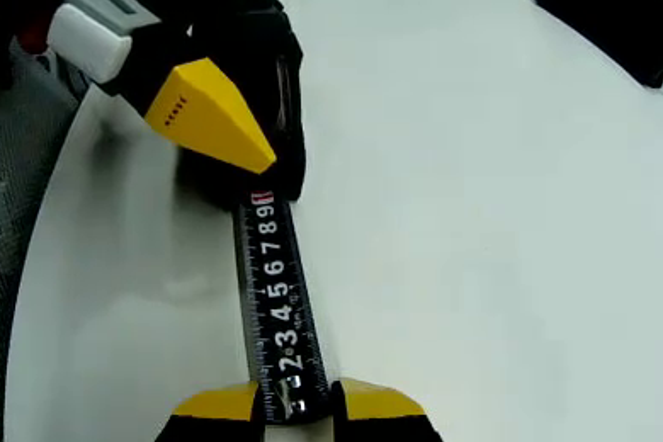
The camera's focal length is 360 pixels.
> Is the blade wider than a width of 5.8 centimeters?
nope
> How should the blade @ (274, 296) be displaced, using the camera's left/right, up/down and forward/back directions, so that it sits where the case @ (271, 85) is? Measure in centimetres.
left: 0.2 centimeters, up: 8.3 centimeters, forward: 0.4 centimeters
